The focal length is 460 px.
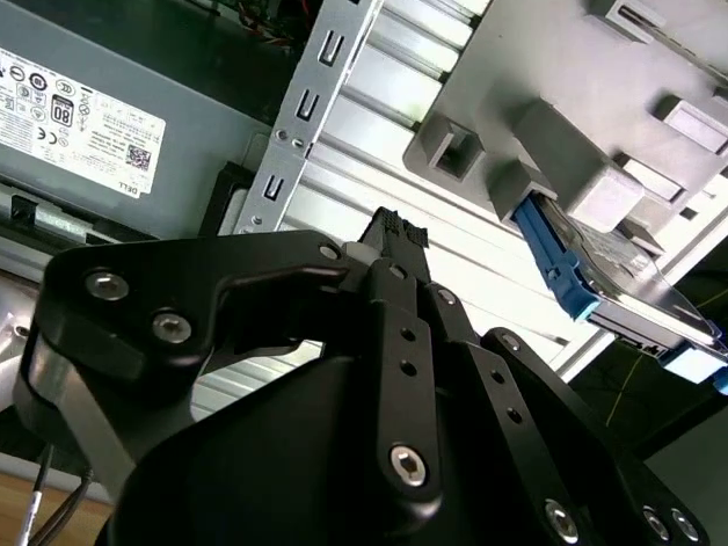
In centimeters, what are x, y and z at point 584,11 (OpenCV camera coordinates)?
(14.2, -16.9, 29.1)

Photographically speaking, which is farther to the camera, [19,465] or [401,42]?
[19,465]

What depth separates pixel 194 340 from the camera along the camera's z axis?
0.235 feet

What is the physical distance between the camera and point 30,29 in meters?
0.175

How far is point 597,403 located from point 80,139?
1.827 metres

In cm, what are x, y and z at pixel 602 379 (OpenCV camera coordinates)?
(82.8, 37.1, 159.0)

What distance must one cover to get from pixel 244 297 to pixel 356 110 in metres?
0.278

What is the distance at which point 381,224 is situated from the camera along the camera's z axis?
0.149 metres

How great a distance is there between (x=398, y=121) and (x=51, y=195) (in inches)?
9.04

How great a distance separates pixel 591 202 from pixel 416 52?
0.171m

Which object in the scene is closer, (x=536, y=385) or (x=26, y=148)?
(x=536, y=385)

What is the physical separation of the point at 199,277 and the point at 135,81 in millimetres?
142

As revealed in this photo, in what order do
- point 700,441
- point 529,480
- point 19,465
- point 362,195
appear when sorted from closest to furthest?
1. point 529,480
2. point 362,195
3. point 19,465
4. point 700,441

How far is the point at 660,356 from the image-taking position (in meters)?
0.256

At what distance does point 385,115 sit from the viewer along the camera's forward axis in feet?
1.119

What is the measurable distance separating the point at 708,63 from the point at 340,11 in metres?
0.283

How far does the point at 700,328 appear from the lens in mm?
256

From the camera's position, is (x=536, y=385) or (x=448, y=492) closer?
(x=448, y=492)

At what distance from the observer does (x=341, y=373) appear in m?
0.086

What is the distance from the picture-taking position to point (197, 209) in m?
0.214

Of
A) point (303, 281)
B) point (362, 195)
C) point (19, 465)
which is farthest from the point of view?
point (19, 465)

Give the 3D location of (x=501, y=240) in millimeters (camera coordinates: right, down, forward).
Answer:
(119, -28, 396)

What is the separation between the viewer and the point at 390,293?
0.109 m
